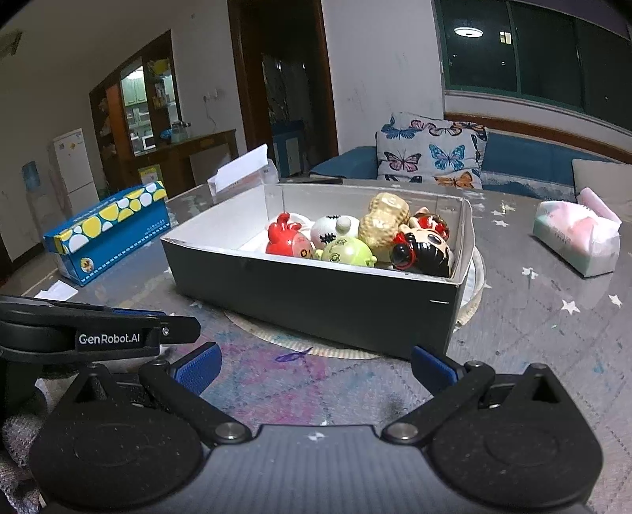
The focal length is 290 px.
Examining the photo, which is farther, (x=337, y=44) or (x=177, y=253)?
(x=337, y=44)

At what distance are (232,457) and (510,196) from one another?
0.65 meters

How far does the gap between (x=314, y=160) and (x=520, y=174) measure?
2722 millimetres

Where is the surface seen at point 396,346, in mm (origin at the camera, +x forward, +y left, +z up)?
(200, -58, -52)

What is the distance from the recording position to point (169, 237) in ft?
0.94

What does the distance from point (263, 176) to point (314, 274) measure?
1.285 feet

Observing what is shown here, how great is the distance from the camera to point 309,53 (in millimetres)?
3070

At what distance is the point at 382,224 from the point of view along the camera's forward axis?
27.2cm

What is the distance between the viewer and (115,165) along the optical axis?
330.2 cm

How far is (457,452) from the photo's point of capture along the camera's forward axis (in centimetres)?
4.5

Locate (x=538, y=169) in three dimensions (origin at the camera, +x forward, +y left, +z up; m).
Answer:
(1.358, -1.394, 0.656)

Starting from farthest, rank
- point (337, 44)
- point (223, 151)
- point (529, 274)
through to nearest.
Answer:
point (223, 151) > point (337, 44) > point (529, 274)

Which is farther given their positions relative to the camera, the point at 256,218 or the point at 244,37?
the point at 244,37

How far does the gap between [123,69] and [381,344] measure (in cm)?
441.2

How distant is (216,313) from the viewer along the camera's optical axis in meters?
0.28

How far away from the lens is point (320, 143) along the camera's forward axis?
3.55 meters

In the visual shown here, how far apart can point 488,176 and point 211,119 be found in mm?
2417

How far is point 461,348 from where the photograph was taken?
0.672 feet

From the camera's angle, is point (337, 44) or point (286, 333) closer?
point (286, 333)

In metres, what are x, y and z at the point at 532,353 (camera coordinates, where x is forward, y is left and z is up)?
(0.183, -0.175, -0.064)

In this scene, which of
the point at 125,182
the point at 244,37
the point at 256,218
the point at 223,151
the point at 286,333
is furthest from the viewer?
the point at 125,182

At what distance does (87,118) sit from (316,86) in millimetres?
3506

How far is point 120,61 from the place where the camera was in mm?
2415
